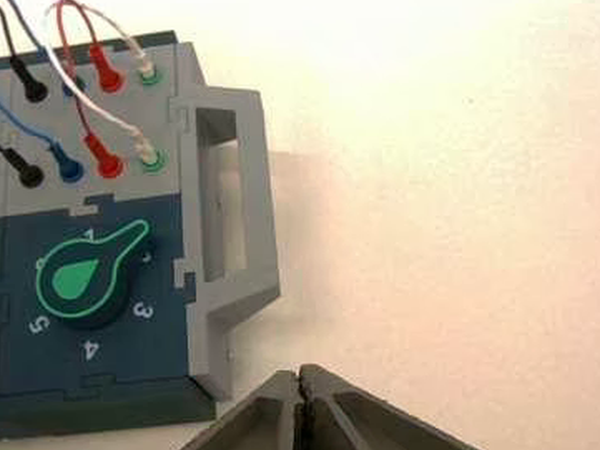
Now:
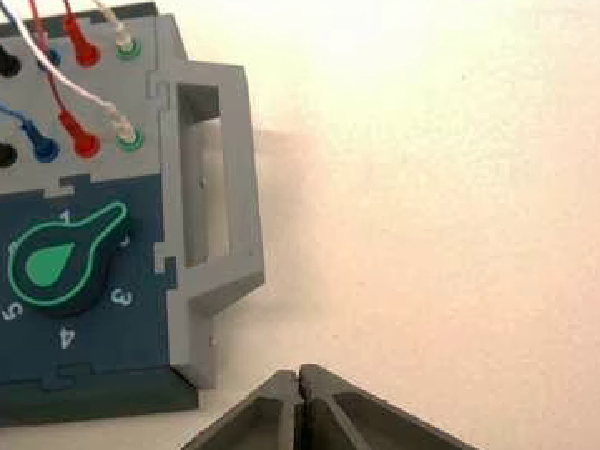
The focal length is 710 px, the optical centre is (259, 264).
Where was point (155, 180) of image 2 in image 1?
[175, 199]
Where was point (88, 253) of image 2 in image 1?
[112, 268]
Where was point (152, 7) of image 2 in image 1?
[171, 36]
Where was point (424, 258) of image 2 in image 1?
[433, 274]
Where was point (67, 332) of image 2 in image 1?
[91, 345]
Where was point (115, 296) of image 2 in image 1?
[137, 309]
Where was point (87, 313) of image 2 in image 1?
[110, 325]
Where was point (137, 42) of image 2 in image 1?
[157, 69]
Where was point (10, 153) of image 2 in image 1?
[38, 174]
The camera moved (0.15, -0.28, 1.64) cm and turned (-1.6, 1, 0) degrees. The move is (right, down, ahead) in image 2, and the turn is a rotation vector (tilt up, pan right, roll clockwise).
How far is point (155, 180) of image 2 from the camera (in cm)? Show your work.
Match in image 1: (175, 199)
Lens distortion: small
With the camera's turn undone = (175, 199) rotated by (1.6, -1, 0) degrees = (162, 179)
Shift in x = 162 − 155 = 7 px, too small to triangulate
Depth ≈ 36.0 cm
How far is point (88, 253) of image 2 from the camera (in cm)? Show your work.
Match in image 1: (112, 268)
Lens distortion: small
With the camera's turn undone = (112, 268) rotated by (1.6, -1, 0) degrees = (99, 248)
Shift in x = 99 − 88 = 11 px
Pixels from centre = 99 − 259 = -160 px
Depth = (focal length × move right − pixels from centre × move ahead) / shift = (710 × 0.15 − (-160) × 1.64) / 11 = (106.5 − (-262.4)) / 11 = 368.9 / 11 = 33.5 cm
